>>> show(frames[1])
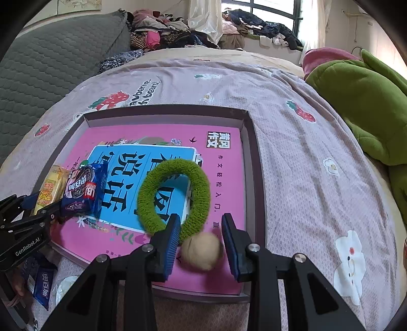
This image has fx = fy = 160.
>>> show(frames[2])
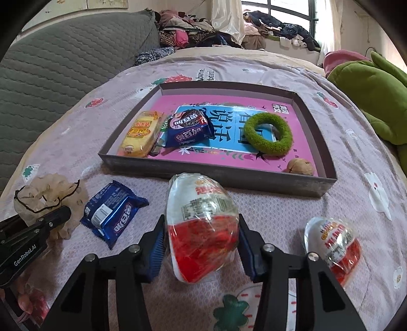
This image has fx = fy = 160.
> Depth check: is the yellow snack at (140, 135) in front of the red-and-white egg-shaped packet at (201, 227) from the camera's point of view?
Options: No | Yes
No
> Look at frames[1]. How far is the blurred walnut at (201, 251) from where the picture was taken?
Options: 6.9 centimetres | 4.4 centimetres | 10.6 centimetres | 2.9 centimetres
10.6 centimetres
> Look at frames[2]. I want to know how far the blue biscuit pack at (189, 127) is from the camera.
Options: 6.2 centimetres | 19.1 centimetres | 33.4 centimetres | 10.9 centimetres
19.1 centimetres
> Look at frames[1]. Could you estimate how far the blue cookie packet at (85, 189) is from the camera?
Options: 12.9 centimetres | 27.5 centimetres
12.9 centimetres
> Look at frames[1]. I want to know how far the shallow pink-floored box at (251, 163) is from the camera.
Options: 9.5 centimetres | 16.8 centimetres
16.8 centimetres
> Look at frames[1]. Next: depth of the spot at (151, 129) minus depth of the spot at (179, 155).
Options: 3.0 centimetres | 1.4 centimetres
3.0 centimetres
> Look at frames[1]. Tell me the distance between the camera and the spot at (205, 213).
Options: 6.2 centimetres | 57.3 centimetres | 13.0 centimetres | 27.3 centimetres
13.0 centimetres
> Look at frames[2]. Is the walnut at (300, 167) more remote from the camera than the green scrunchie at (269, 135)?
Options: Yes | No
No
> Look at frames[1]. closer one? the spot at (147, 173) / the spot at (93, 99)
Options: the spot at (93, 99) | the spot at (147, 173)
the spot at (147, 173)
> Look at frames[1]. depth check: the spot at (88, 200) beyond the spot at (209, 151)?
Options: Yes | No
No
